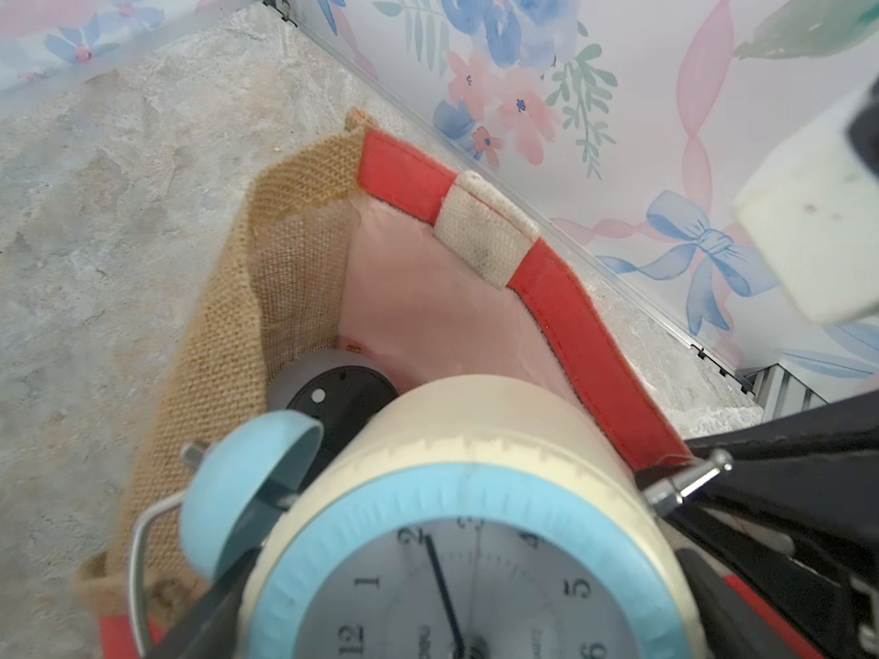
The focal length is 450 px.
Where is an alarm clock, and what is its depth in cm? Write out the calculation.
Position in the image: (468, 570)
Endpoints: (181, 539), (665, 539)
Span in pixels = 665 - 181 = 484 px
Physical span: about 9.3 cm
Distance from the camera = focal length * physical span / span in pixels = 450 * 9.3 / 484 = 8.6 cm
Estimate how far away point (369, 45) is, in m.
0.536
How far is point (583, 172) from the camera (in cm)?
48.9
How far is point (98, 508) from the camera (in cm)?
28.8
